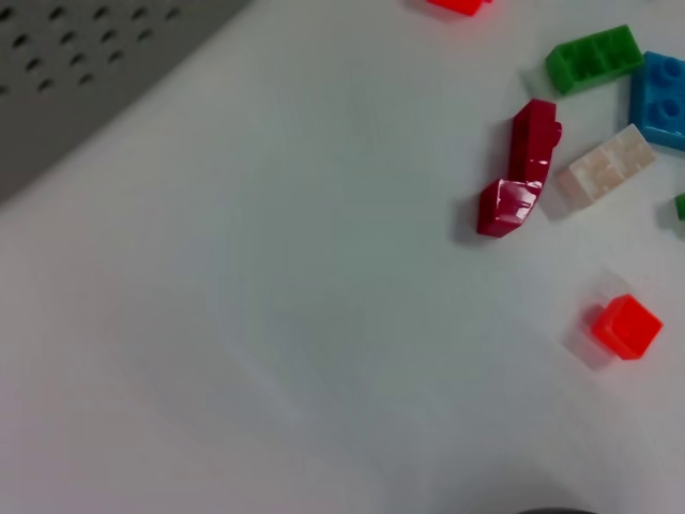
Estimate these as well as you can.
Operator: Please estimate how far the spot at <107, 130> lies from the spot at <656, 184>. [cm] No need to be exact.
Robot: 19 cm
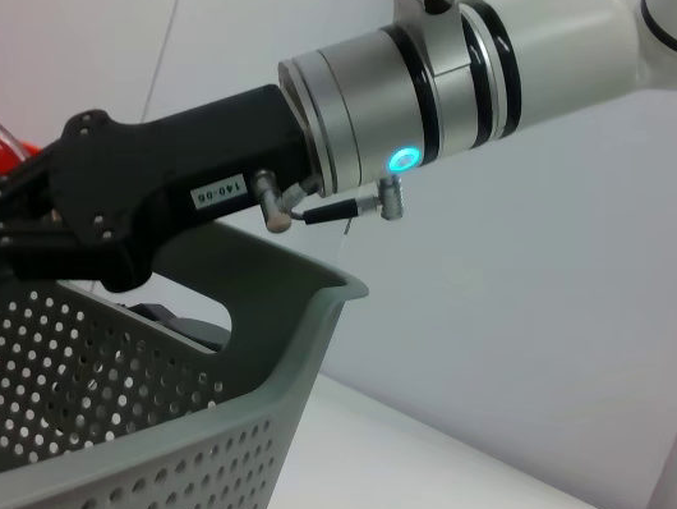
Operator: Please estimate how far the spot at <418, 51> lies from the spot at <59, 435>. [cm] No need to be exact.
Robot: 26 cm
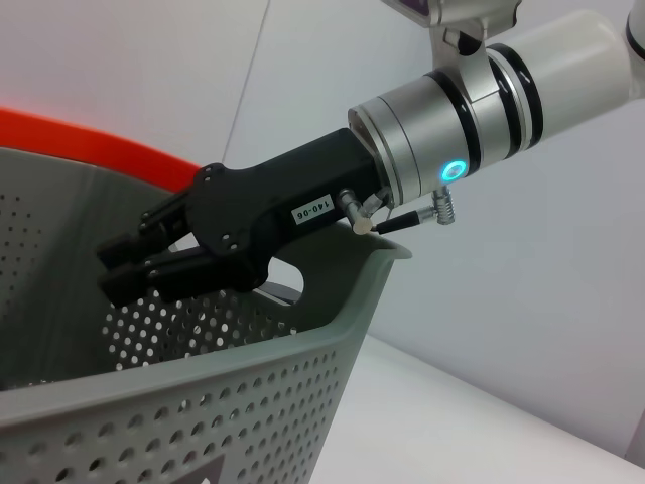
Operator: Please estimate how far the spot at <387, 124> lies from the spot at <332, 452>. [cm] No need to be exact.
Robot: 31 cm
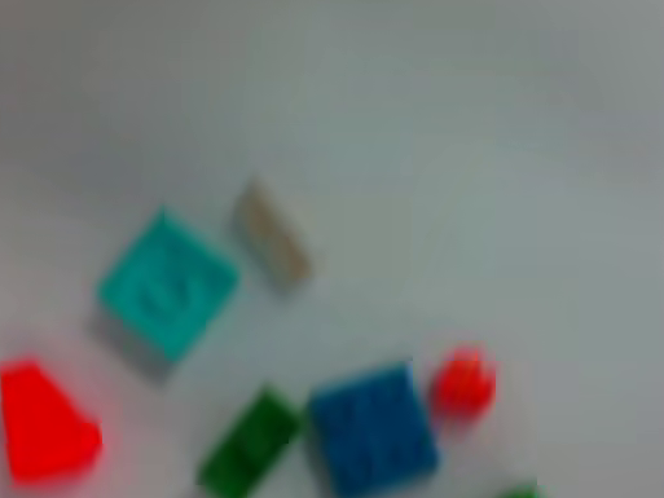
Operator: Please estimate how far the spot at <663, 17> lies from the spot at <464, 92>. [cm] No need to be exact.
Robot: 7 cm
